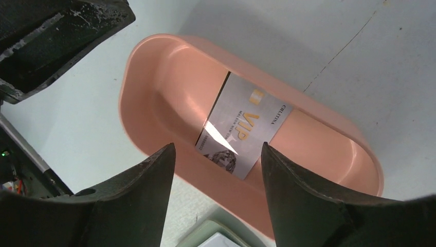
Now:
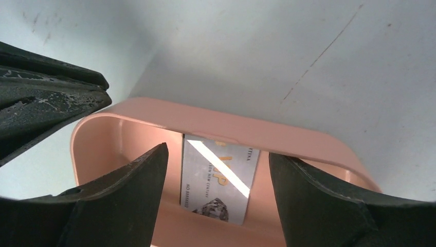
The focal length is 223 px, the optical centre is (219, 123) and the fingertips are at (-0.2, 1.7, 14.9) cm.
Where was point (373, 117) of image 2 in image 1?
[384, 110]
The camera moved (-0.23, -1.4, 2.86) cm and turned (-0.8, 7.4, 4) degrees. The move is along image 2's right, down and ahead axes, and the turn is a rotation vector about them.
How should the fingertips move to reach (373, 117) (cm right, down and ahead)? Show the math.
Same point in image 1: (384, 110)
Lens distortion: small
Corrected for the turn = (384, 110) rotated by (0.8, -7.4, -4) degrees = (342, 98)
Parallax in x = 342 − 373 = -31 px
Pixels from centre = 342 − 219 = 123 px
Depth = (focal length × move right − pixels from centre × move ahead) ÷ parallax = (223 × (-0.23) − 123 × 2.86) ÷ (-31) = (-51.29 − 351.78) ÷ (-31) = -403.07 ÷ (-31) = 13.0 cm
Right of the camera = (x − centre x) × depth ÷ focal length = (373 − 219) × 13.0 ÷ 223 = 9.0 cm
Down from the camera = (y − centre y) × depth ÷ focal length = (117 − 123) × 13.0 ÷ 223 = -0.3 cm
Offset = (right, down, depth) − fingertips = (9.0, -0.3, 13.0) − (-0.2, 1.7, 14.9) = (9.2, -2.0, -1.9) cm
Between the fingers? no
